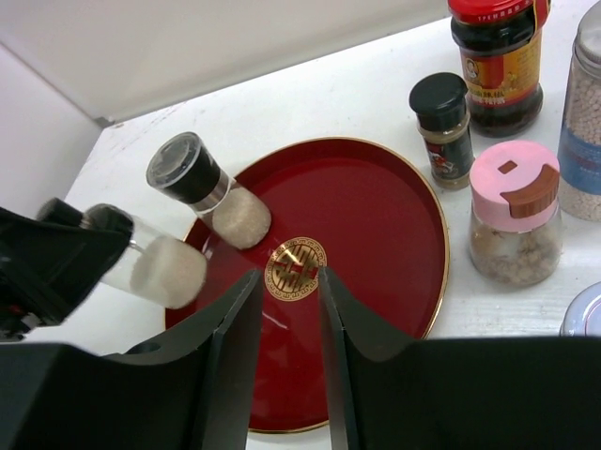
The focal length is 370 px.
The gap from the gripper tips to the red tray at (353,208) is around 242 millimeters.
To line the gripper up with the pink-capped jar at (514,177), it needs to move 127 millimeters right.
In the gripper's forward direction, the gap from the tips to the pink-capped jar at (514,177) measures 76 millimeters.
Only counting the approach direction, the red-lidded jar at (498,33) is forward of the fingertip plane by 193 millimeters.
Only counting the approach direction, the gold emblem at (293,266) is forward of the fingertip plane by 132 millimeters.
